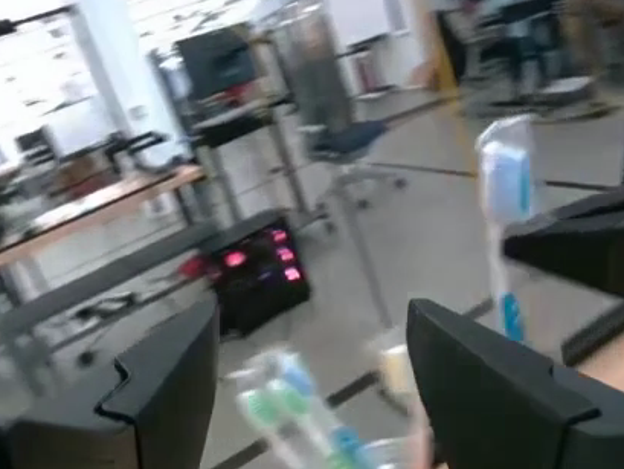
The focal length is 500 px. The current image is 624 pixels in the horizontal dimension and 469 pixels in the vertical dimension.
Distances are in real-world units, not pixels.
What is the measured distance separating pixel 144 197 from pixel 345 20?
4180mm

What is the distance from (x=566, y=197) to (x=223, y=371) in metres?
2.075

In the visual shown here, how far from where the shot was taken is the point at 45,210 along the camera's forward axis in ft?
8.518

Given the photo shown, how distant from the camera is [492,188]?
0.670 ft

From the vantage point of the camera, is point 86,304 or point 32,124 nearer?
point 86,304

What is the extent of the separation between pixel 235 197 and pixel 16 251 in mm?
1410

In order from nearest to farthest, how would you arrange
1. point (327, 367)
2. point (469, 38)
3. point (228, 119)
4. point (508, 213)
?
1. point (508, 213)
2. point (327, 367)
3. point (228, 119)
4. point (469, 38)

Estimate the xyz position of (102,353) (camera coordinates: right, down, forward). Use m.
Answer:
(-1.192, 0.678, 2.710)

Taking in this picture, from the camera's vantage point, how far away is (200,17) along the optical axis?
14.807 ft

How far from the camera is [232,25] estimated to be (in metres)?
2.869

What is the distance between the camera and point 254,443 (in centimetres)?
175.7

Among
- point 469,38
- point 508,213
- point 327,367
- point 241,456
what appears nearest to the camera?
point 508,213

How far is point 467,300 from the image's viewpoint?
2220mm

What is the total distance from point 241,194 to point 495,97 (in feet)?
10.142

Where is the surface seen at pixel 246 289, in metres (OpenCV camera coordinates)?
(-0.337, 0.277, 2.477)

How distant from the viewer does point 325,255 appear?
308.3 cm

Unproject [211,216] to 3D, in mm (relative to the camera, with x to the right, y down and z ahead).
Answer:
(-567, -102, 2716)

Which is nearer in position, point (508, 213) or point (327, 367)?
point (508, 213)

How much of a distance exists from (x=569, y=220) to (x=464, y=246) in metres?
2.564

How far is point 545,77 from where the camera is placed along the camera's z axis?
4.556m

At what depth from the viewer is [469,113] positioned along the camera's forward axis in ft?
16.578

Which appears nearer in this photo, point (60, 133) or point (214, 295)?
point (214, 295)

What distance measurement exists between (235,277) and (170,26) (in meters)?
3.018
